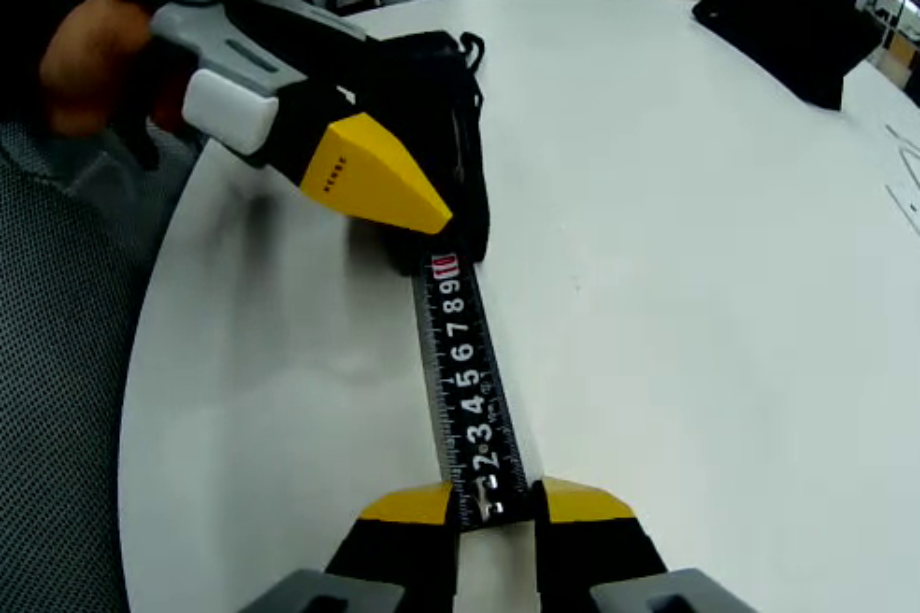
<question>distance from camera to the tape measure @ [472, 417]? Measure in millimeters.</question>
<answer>124 mm</answer>
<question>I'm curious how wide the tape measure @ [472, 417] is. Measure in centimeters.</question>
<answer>2.4 cm</answer>
